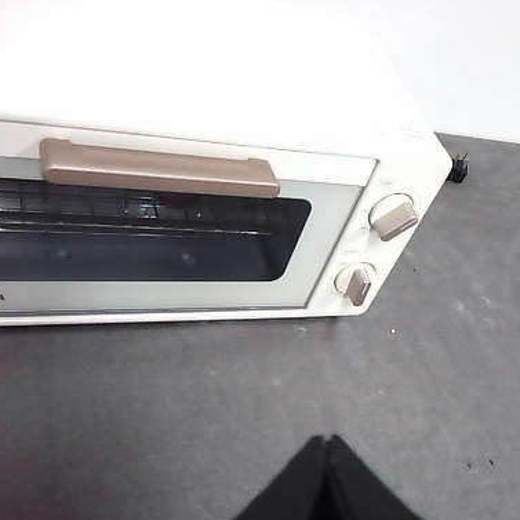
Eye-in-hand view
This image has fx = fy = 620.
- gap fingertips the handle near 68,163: 28 centimetres.
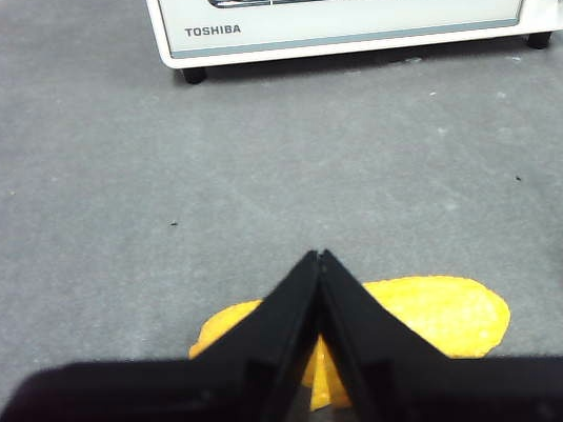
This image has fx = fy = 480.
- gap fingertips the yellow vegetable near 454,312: 9 centimetres.
